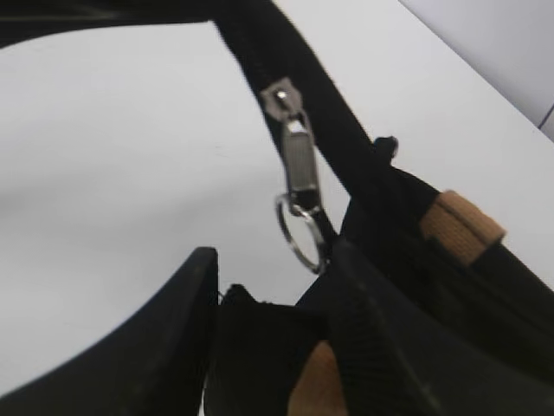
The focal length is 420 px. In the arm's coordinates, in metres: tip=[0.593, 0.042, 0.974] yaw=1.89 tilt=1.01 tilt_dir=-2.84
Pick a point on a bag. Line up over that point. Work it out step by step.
Bag: pixel (420, 320)
Going straight down, the gripper lands at: (272, 306)
Error right in the picture ≈ 0.027 m
Error up in the picture ≈ -0.021 m
Picture right, in the arm's axes = (cos(yaw), sin(yaw)) = (cos(1.89), sin(1.89)) = (-0.314, 0.949)
Picture up, in the arm's axes = (-sin(yaw), cos(yaw)) = (-0.949, -0.314)
Move = error right · picture right + error up · picture up = 0.027 · (-0.314, 0.949) + (-0.021) · (-0.949, -0.314) = (0.011, 0.032) m
New position = tip + move = (0.593, 0.042) + (0.011, 0.032) = (0.604, 0.074) m
Distance to move = √(0.011² + 0.032²) = 0.034 m
Lined up before moving (within 0.02 m)? 0.034 ≥ 0.02, so no
